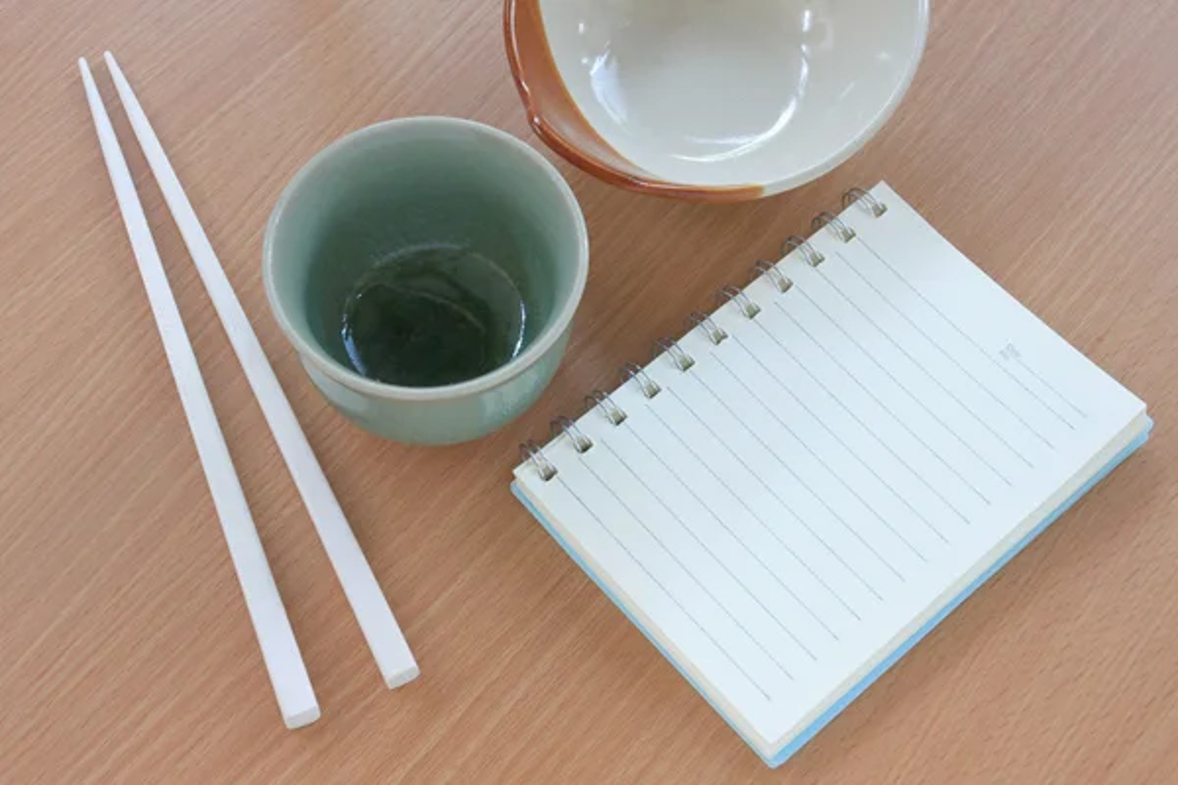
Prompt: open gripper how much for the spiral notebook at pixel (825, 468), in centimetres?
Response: About 12 centimetres, judging by the image.

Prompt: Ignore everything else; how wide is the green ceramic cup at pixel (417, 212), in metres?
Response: Probably around 0.09 metres.

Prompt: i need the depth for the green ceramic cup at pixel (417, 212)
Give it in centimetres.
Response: Close to 60 centimetres.

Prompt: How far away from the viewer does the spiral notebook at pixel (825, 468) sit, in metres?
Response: 0.61 metres or so.

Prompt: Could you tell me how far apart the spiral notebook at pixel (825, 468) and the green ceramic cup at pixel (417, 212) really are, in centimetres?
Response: ~15 centimetres

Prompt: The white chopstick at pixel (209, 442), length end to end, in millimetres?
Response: 211 millimetres or so.

